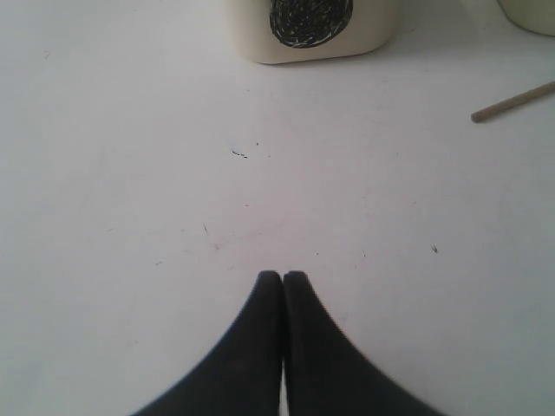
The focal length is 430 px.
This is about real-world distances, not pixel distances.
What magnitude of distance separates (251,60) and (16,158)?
198 millimetres

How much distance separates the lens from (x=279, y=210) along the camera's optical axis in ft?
0.878

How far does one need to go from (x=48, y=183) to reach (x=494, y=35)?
384 mm

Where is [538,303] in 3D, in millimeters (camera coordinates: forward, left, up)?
(217, -132, -58)

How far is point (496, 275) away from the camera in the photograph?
22.9 centimetres

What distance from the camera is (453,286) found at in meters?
0.226

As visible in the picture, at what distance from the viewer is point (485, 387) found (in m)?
0.192

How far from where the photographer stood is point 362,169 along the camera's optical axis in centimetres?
28.6

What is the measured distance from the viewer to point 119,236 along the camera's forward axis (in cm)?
26.3

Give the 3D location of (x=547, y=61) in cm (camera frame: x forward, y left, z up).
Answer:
(35.2, -22.2, 10.4)

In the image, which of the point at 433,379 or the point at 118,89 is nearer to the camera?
the point at 433,379

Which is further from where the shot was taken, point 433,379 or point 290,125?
point 290,125

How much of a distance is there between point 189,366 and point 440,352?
0.393 feet

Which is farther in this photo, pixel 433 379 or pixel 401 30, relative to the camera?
pixel 401 30

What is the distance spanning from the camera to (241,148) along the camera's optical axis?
307 mm

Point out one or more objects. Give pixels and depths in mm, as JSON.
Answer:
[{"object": "circle bin", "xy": [308, 34], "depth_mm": 335}]

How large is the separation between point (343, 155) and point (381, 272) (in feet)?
0.305

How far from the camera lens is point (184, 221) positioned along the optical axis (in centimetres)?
26.7
